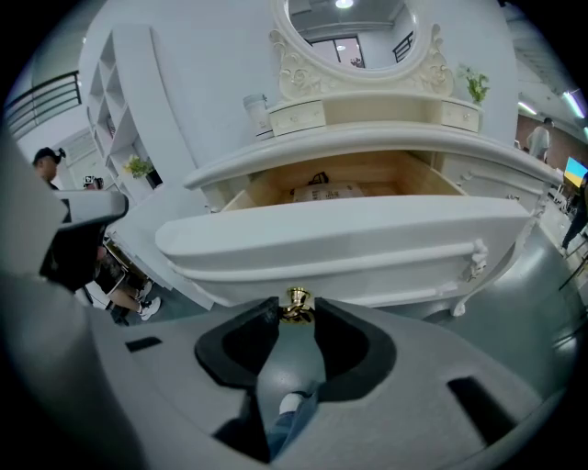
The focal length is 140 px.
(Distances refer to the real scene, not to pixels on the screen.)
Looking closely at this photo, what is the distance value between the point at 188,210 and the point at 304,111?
0.812 metres

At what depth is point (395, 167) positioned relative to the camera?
0.279m

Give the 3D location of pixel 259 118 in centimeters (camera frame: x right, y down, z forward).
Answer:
(-13.6, -41.2, 42.4)

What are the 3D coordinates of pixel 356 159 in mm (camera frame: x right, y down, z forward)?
(143, -168, 295)

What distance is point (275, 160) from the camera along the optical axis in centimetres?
16.9

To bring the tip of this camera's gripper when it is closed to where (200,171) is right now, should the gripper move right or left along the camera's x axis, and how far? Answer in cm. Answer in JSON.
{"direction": "left", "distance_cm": 17.4}

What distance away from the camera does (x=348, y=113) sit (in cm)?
37.2

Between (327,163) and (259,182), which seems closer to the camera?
(259,182)

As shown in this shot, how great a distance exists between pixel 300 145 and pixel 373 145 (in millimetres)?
89

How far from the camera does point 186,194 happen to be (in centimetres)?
68.8

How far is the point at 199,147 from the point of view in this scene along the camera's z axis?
25.26 inches

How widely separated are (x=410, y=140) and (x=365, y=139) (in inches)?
2.34

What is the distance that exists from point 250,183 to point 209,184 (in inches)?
3.67

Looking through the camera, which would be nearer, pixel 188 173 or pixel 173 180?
pixel 173 180

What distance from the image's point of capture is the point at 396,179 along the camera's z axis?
29.4cm

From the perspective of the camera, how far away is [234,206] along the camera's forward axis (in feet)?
0.660

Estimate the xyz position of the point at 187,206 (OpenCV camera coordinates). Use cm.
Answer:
(-65.6, -14.3, 70.8)

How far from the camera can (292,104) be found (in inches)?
12.75

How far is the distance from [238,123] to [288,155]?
607 mm

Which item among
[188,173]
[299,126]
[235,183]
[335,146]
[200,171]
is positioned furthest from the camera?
[188,173]

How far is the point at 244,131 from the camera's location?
0.554 m

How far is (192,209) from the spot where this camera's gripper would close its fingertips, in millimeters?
918

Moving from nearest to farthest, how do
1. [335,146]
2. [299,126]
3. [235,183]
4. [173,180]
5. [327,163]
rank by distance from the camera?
[335,146] → [235,183] → [327,163] → [299,126] → [173,180]

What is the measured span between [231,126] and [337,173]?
1.957 ft

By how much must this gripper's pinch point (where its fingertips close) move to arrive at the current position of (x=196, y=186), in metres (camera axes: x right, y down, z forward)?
(-0.200, -0.142, 0.137)

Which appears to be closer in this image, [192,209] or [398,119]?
[398,119]
